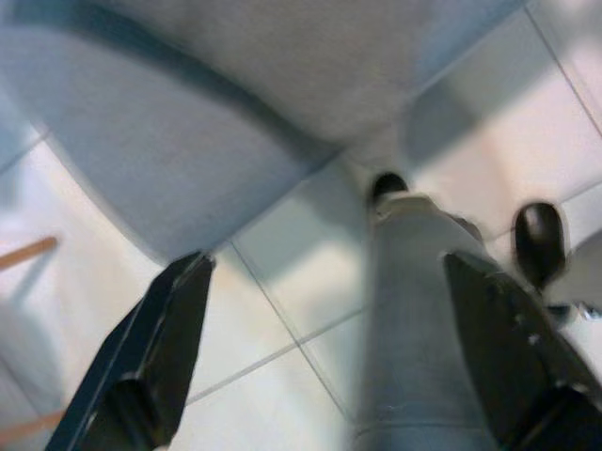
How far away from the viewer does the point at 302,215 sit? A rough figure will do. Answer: 0.66 m
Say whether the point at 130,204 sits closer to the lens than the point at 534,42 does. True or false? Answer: True
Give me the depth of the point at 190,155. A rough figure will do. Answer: 0.31 m
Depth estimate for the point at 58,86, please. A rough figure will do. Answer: 0.32 m
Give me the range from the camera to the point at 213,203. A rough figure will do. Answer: 0.32 m
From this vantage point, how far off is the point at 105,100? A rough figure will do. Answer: 0.31 m
